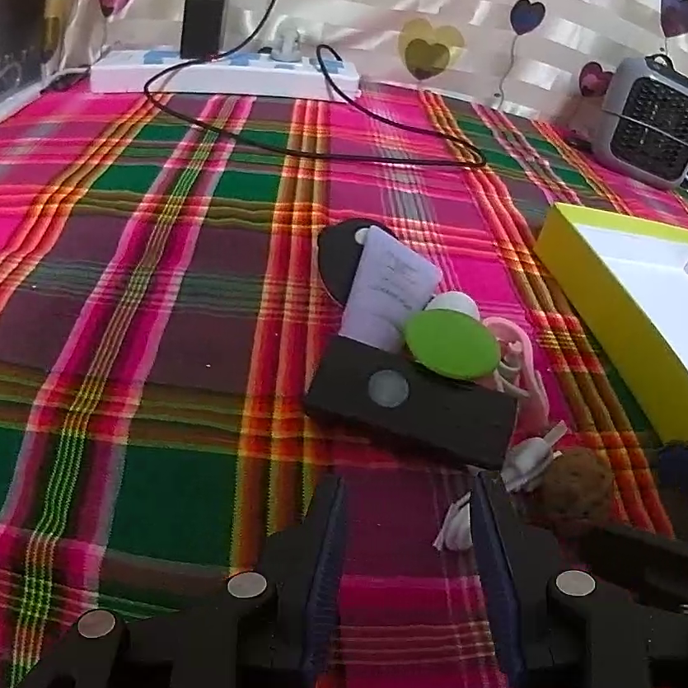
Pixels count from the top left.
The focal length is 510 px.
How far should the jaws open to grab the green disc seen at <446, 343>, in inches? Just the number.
1.3
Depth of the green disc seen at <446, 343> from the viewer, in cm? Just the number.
16.9
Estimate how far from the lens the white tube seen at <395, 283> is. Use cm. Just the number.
19.5
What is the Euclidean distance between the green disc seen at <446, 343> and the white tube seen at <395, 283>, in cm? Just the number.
3.9
